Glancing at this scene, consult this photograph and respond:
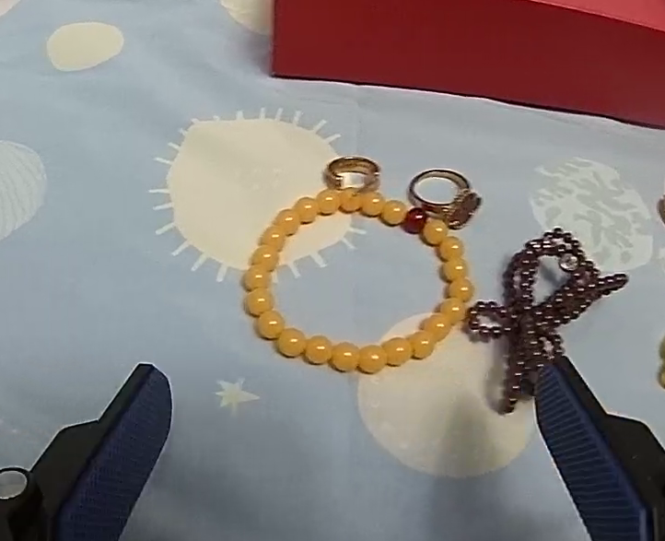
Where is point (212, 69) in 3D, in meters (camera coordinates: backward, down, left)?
(-0.206, -0.077, 0.047)

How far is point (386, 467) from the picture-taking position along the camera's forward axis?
0.14m

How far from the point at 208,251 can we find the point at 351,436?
0.223 feet

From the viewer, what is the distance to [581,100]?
0.682 feet

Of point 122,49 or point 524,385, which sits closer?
point 524,385

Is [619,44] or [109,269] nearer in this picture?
[109,269]

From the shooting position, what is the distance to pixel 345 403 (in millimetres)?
147

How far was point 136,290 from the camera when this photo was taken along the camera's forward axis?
0.16 metres

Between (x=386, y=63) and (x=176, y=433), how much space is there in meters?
0.14

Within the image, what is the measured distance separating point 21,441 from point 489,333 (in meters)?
0.13

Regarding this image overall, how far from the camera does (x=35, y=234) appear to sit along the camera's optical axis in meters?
0.16

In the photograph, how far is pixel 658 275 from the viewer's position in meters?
0.18

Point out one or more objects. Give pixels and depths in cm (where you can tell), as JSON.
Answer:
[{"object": "red tray", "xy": [496, 33], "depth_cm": 18.2}, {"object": "purple bead strand", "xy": [538, 314]}, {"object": "orange bead bracelet", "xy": [354, 277]}]

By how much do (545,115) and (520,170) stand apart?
0.04 metres

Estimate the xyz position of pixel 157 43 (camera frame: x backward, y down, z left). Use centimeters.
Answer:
(-21.1, -9.1, 7.3)

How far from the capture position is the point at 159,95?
0.643 feet

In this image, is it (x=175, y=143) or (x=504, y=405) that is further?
(x=175, y=143)

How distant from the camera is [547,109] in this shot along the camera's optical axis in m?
0.21
